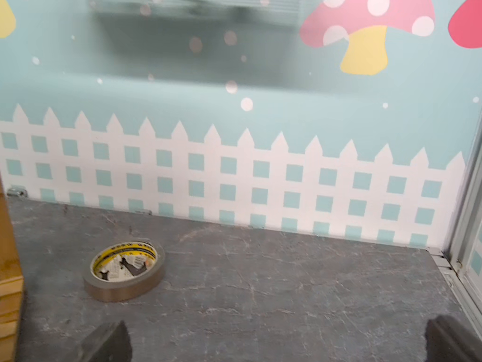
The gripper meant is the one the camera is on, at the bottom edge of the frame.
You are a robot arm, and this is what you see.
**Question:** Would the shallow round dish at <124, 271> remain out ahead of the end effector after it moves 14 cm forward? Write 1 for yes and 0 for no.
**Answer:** 1

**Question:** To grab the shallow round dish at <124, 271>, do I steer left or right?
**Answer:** From what I can see, left.

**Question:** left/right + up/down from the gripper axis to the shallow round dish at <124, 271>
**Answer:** The gripper should go 20.3 cm left and 21.4 cm down.

